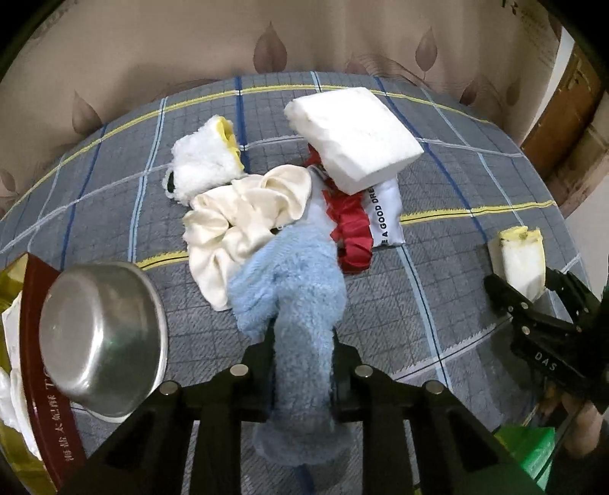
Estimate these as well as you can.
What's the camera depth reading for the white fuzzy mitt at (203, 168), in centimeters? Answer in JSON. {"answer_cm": 14.8}
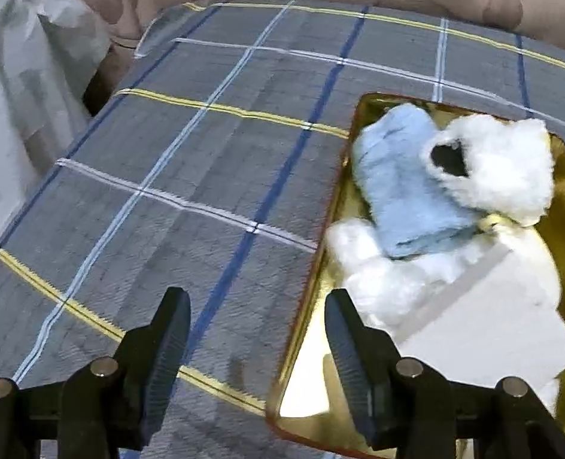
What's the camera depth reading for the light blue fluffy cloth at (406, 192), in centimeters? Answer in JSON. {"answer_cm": 21.1}
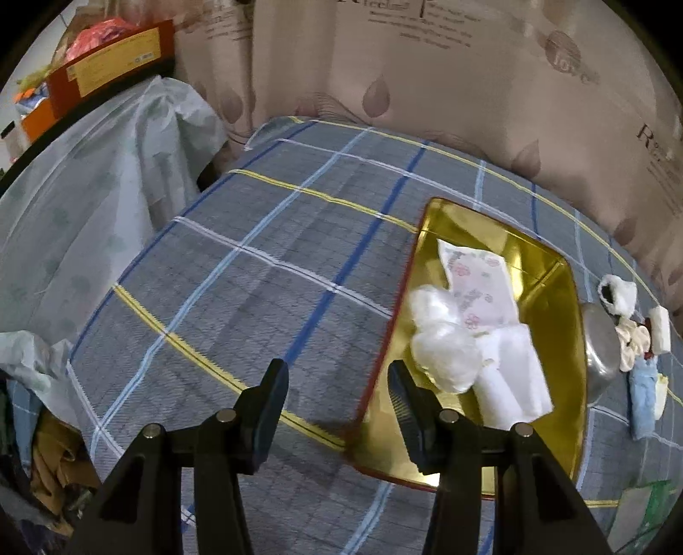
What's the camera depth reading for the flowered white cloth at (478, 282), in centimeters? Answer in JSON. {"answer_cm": 21.2}
